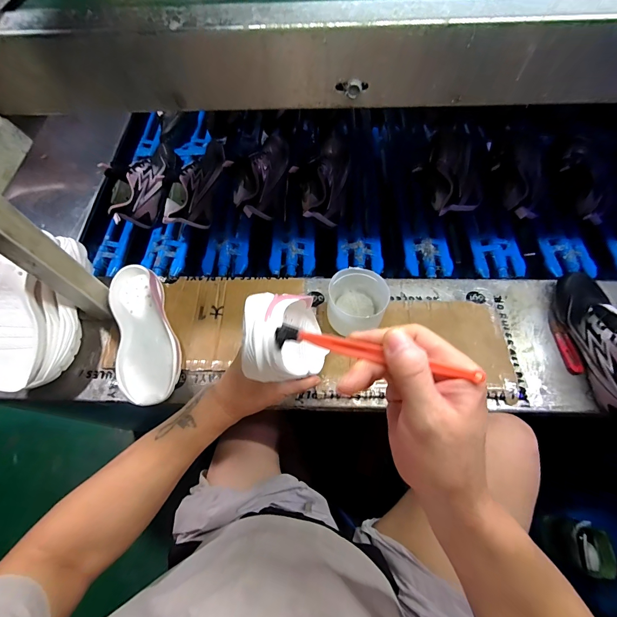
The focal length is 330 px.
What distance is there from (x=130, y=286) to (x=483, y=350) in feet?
2.012

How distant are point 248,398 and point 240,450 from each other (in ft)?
0.867

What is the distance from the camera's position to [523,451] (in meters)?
0.460

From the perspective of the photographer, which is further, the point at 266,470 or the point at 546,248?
the point at 546,248

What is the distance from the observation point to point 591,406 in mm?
494

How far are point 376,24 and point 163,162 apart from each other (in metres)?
0.630

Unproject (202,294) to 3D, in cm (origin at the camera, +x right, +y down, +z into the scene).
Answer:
(-19.5, -2.5, 60.2)

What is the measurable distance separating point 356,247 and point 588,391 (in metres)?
0.454

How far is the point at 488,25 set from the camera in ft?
0.964

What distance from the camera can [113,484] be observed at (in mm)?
345

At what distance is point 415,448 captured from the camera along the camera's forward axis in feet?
0.664

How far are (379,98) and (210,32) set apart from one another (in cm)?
17.7

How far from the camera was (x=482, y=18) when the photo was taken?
0.291 metres

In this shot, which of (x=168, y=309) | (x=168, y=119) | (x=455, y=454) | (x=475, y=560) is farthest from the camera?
(x=168, y=119)

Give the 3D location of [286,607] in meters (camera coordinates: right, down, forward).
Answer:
(-0.019, 0.260, 0.284)

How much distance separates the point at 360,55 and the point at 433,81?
0.081 metres

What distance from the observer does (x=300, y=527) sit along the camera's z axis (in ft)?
1.267

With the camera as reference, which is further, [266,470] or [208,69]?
[266,470]

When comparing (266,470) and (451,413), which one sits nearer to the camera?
(451,413)

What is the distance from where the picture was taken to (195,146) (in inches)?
33.35

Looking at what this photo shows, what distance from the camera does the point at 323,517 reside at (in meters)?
0.552

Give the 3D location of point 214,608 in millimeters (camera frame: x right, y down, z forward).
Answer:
(-79, 252, 273)

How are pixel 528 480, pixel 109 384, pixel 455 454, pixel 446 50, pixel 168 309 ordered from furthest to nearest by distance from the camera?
pixel 168 309 > pixel 109 384 > pixel 528 480 > pixel 446 50 > pixel 455 454
